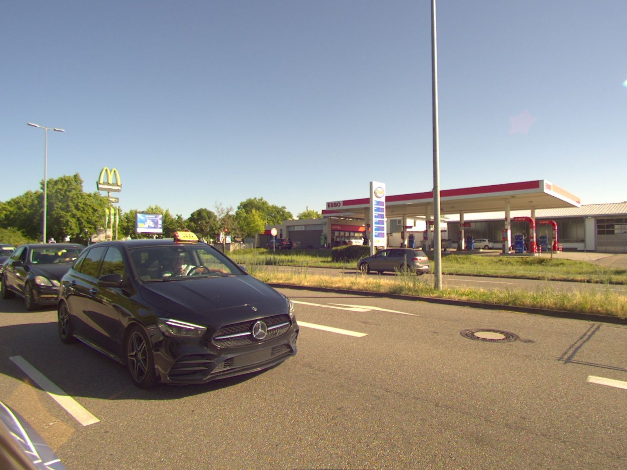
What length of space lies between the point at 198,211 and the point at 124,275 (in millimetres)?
72288

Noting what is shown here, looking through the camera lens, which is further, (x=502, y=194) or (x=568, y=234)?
(x=568, y=234)

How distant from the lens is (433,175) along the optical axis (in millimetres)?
9705

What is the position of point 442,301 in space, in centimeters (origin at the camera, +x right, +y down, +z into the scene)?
(294, 149, 882)

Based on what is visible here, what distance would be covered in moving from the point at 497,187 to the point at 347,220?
95.1 feet

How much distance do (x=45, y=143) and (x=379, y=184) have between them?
26174 mm

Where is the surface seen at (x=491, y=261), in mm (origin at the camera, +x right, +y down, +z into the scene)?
(13655, 2015, 29439)

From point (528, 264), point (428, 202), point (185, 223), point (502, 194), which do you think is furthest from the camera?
point (185, 223)

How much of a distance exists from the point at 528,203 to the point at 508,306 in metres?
36.3

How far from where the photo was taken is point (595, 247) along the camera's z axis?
153 ft

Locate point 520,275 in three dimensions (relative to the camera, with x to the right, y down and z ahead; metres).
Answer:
(10.49, 2.01, 19.34)

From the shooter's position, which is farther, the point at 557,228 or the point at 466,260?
the point at 557,228

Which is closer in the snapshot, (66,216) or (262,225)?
(262,225)

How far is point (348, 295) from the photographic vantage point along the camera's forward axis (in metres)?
10.6

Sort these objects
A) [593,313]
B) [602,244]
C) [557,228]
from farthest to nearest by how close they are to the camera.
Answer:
[602,244], [557,228], [593,313]

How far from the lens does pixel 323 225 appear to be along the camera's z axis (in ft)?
178

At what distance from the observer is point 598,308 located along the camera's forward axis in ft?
23.0

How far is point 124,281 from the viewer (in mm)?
4516

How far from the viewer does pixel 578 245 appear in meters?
47.7

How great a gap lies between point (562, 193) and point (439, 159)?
103ft

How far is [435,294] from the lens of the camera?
9354 mm

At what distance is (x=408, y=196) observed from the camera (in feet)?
126

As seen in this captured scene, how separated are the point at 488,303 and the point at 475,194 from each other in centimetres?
2799
